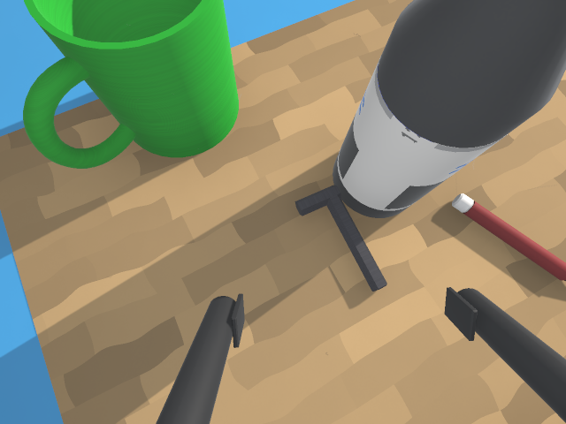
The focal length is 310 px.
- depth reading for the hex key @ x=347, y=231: 6.9 in
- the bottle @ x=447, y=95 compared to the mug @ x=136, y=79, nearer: The bottle
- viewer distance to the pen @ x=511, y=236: 7.0 in
